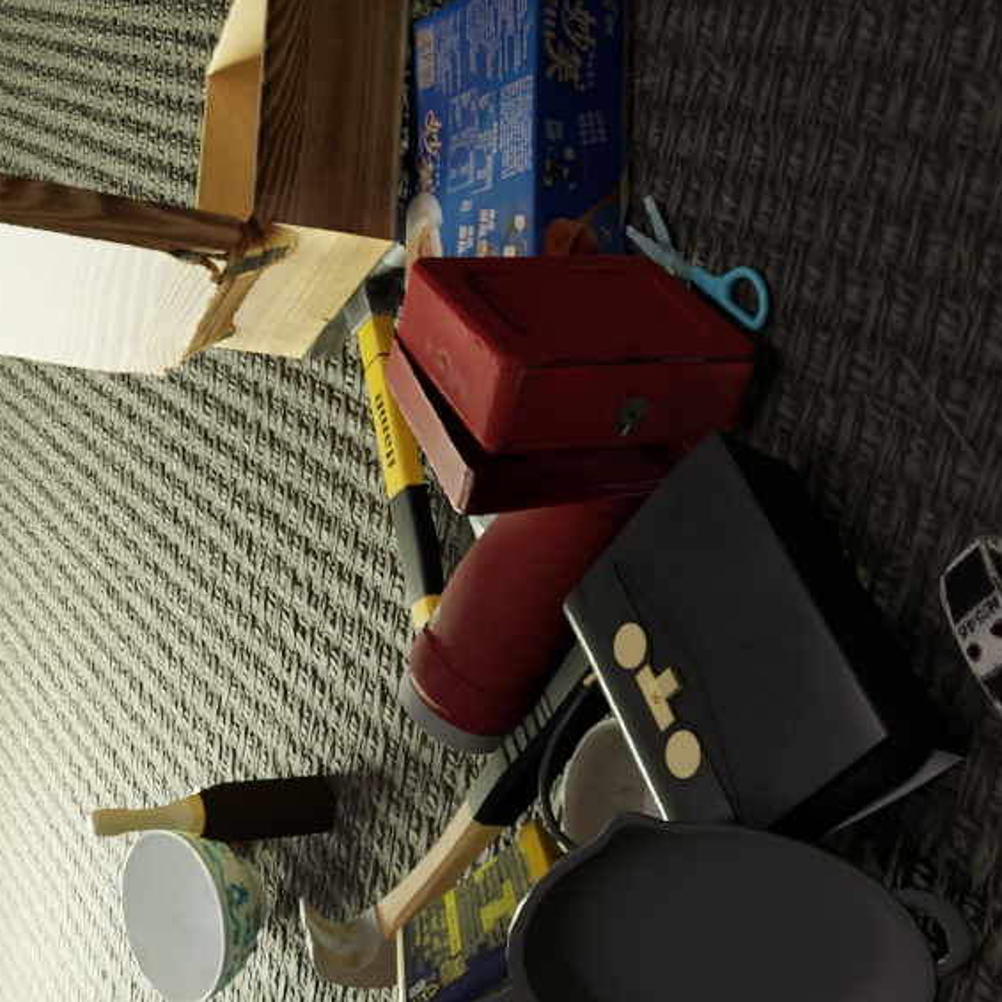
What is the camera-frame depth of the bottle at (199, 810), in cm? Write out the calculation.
Edge pixels: (91, 824), (336, 804)
Actual span across the line of sight ≈ 18.3 cm
Span in the image = √((336 - 91)² + (824 - 804)²) = 246 px
Focal length ≈ 1630 px
Distance from the camera = focal length × actual span / span in the image = 1630 × 18.3 / 246 = 121.3 cm
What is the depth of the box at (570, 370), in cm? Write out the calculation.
Edge pixels: (386, 379), (752, 379)
Actual span across the line of sight ≈ 19.1 cm
Span in the image = 752 - 386 = 366 px
Distance from the camera = focal length × actual span / span in the image = 1630 × 19.1 / 366 = 85.1 cm
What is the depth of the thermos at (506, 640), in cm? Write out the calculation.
Edge pixels: (598, 500), (455, 749)
Actual span across the line of sight ≈ 16.6 cm
Span in the image = √((598 - 455)² + (749 - 500)²) = 287 px
Distance from the camera = focal length × actual span / span in the image = 1630 × 16.6 / 287 = 94.3 cm
